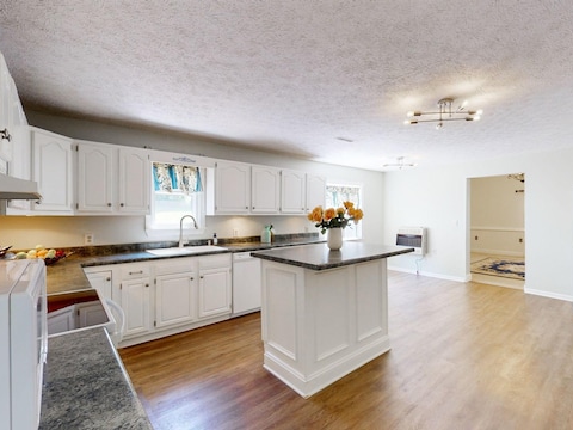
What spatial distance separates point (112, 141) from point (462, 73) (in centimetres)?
359

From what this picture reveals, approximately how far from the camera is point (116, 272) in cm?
304

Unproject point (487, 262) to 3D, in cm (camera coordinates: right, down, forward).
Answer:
(510, 119, 702)

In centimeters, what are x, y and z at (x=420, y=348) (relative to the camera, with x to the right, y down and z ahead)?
(136, 133, 285)

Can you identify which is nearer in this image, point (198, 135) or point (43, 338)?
point (43, 338)

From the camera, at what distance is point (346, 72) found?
82.9 inches

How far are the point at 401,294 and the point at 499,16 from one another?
4111mm

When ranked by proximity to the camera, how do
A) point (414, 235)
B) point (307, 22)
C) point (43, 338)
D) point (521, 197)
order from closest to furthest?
1. point (43, 338)
2. point (307, 22)
3. point (414, 235)
4. point (521, 197)

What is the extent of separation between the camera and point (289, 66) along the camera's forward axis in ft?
6.75

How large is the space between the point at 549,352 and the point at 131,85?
444 cm

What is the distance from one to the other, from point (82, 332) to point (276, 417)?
4.40 feet

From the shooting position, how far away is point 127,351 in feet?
10.0

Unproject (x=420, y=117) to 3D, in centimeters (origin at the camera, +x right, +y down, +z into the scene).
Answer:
(141, -101, 297)

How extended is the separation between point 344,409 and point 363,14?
245cm

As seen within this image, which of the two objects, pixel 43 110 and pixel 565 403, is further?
pixel 43 110

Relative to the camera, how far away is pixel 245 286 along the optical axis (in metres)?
3.91

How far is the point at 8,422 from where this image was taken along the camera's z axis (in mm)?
589

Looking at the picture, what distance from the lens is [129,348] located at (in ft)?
10.3

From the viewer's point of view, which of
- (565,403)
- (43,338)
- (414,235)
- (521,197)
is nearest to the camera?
(43,338)

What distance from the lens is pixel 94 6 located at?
1569 mm

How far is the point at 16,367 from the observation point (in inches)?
23.4

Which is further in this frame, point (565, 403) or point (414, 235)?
point (414, 235)

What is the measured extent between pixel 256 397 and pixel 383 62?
2559mm
